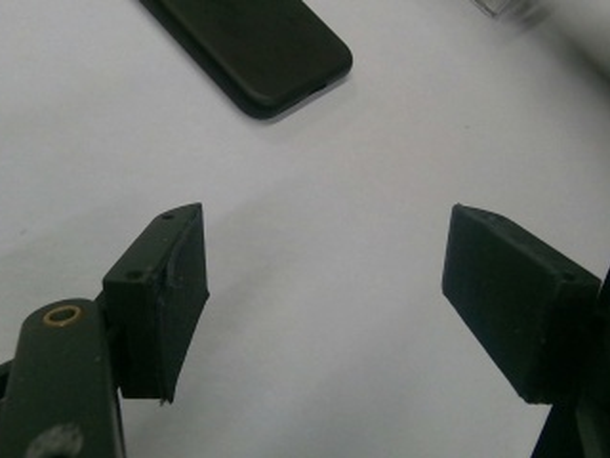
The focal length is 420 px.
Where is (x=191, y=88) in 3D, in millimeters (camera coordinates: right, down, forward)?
(-51, -62, 181)

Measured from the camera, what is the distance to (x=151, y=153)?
0.527 ft

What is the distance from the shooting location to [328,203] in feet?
0.606

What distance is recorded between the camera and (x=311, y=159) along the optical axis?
0.192 m

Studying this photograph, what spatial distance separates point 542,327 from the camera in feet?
0.249

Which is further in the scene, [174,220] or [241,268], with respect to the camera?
[241,268]

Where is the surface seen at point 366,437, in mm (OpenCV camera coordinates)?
(22, 74, 147)

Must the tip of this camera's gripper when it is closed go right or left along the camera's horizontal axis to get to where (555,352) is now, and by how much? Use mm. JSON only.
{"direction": "right", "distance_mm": 41}

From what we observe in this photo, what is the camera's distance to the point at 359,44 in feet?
0.798

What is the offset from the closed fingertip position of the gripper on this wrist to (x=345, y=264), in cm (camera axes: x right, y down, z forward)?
(1.3, 1.3, 6.3)

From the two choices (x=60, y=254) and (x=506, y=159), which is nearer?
(x=60, y=254)

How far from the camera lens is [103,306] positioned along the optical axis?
0.236ft

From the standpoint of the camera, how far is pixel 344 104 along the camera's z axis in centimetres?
21.7

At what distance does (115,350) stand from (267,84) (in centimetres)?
14.7

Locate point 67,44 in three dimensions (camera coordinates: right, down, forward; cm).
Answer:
(-9.9, -7.7, 16.6)

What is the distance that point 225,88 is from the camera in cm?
18.5

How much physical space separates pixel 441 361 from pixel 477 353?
2.0cm

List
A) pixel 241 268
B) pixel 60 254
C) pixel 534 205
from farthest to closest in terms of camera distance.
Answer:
pixel 534 205
pixel 241 268
pixel 60 254

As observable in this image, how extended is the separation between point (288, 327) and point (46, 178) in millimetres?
101

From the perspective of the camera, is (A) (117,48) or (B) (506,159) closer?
(A) (117,48)

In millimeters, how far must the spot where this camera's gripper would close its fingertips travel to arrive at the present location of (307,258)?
58

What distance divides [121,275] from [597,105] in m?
0.380

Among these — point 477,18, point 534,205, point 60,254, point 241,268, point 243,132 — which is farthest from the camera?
point 477,18

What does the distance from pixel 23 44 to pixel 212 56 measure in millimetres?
75

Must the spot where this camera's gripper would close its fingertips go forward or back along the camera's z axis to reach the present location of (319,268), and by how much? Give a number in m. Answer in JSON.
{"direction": "forward", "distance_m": 0.057}

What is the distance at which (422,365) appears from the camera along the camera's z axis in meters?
0.169

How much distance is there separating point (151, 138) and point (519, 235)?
135 mm
